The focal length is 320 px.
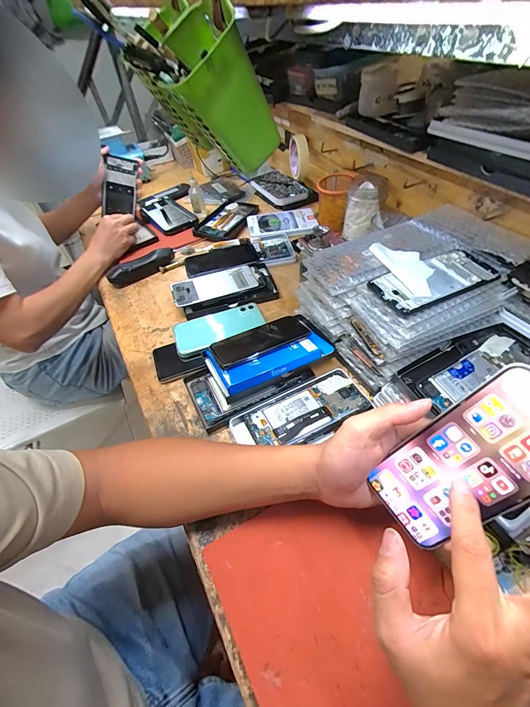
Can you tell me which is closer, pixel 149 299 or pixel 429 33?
pixel 429 33

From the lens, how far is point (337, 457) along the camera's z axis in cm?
26.9

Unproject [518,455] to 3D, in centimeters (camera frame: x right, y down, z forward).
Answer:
(18.1, 7.3, 22.7)

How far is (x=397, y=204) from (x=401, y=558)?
1.975ft

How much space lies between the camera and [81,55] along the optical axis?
4.037 ft

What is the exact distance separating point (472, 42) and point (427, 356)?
30.9cm

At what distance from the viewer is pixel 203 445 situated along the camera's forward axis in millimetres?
340

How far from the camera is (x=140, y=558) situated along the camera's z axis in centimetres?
49.2

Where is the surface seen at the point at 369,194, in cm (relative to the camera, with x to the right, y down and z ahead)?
(19.2, -29.1, 58.4)

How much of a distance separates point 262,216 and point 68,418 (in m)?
0.668

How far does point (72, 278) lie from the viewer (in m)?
0.593

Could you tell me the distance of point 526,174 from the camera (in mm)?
355

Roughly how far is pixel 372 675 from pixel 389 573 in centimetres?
12.8

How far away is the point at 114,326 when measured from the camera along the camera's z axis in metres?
0.565

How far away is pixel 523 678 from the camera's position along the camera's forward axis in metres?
0.177

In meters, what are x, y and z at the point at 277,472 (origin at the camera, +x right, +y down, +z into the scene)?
(0.012, 0.113, 0.305)

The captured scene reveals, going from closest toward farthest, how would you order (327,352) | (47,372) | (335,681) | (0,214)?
(335,681) < (327,352) < (0,214) < (47,372)

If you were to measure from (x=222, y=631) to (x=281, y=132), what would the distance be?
97.4 cm

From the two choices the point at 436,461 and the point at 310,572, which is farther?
the point at 310,572

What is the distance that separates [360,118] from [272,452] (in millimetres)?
564

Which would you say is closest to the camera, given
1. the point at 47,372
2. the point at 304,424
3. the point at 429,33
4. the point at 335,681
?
the point at 429,33

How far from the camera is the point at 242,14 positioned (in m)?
0.287

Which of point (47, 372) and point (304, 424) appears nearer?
point (304, 424)
